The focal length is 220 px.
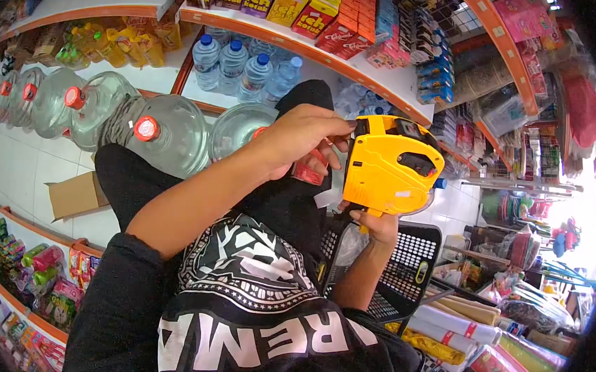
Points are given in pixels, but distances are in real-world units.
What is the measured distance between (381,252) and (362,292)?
87 mm

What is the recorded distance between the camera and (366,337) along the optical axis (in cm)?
19.9

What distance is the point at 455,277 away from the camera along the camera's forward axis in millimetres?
1370

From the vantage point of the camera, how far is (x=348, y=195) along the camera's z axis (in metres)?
0.288

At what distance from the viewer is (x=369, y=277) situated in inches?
14.45

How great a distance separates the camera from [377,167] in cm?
24.1

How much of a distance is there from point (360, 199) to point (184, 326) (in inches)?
10.21

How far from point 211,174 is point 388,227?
27.2cm

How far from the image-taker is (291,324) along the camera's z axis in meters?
0.190

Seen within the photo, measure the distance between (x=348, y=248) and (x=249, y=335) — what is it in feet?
2.381

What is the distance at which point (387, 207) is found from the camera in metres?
0.299

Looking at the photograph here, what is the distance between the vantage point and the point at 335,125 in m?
0.209

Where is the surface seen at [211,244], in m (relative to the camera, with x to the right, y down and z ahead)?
(-0.137, 0.095, 0.317)

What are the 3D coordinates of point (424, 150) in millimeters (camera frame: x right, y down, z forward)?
(140, -38, 207)

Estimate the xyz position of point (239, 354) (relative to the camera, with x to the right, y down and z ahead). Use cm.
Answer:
(-4.8, 14.7, 14.1)

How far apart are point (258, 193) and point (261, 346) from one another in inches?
10.88

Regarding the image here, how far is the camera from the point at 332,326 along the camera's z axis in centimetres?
20.8
